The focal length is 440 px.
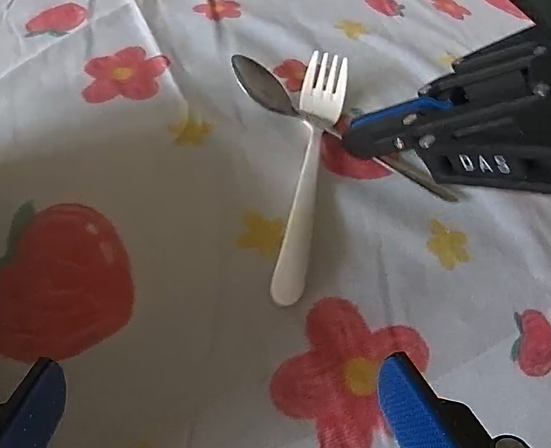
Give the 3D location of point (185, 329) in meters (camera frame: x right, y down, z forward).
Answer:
(-0.036, 0.043, 0.170)

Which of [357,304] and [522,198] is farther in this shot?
[522,198]

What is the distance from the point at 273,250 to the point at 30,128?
0.506 ft

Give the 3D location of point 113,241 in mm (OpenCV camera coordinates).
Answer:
(-72, 8, 187)

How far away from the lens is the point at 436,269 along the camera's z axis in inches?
7.93

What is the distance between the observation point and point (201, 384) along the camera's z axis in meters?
0.16

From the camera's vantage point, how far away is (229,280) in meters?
0.18

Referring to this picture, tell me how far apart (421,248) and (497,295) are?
0.05 m

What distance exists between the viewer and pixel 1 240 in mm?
178

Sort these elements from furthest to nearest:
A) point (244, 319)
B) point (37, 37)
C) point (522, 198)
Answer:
point (37, 37) → point (522, 198) → point (244, 319)

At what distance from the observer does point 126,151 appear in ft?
0.70

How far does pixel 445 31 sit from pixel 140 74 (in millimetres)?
252

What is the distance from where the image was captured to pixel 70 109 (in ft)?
0.74

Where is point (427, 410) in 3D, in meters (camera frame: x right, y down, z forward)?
(0.036, 0.042, 0.089)

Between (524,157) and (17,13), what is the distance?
0.36 meters

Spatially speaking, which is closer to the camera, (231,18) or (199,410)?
(199,410)

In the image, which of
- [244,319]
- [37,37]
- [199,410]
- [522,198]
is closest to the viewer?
[199,410]

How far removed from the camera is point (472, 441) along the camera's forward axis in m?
0.08

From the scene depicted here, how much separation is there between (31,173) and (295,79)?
16.3 centimetres

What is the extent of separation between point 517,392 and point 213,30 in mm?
284

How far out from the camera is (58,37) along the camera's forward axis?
264 millimetres

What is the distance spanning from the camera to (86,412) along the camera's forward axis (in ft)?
0.48

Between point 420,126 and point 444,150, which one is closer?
point 444,150
